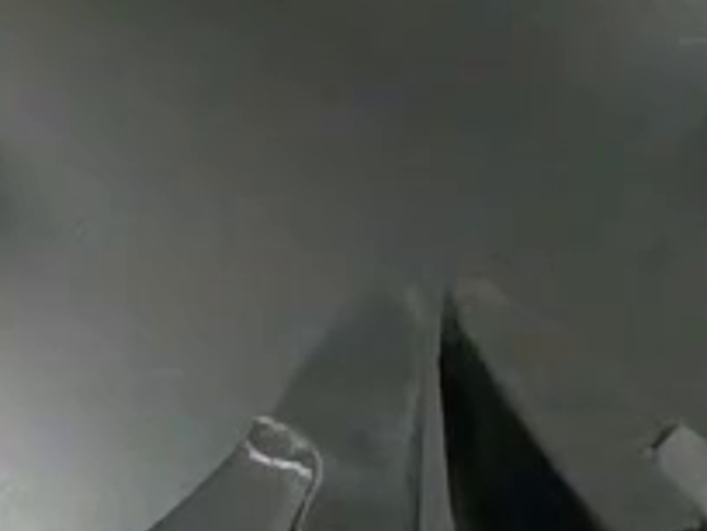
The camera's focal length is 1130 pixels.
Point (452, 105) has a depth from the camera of 25 cm.
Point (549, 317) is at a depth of 24 cm.
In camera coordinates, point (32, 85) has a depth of 25 cm.
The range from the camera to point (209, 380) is 23 cm.
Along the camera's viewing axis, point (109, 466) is 23 cm out.
